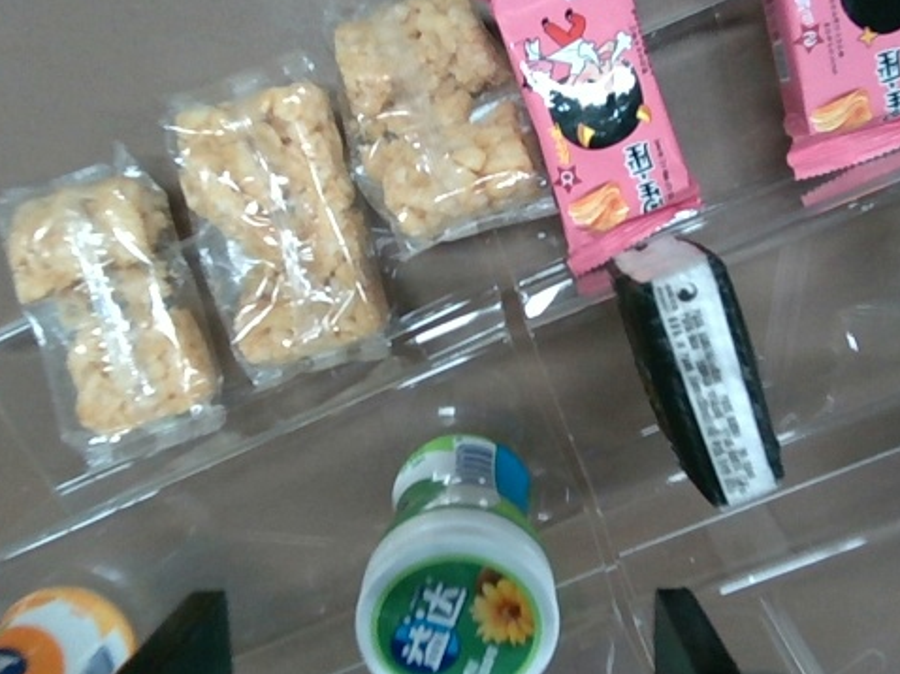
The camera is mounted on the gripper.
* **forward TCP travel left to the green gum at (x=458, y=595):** 34 mm
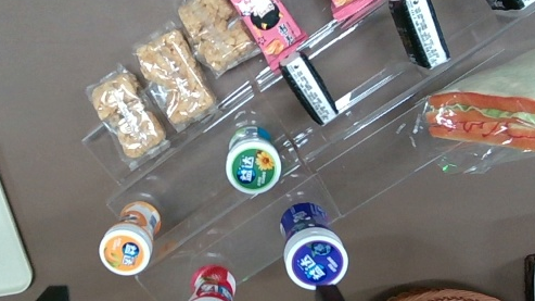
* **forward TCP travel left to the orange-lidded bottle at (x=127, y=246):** 278 mm
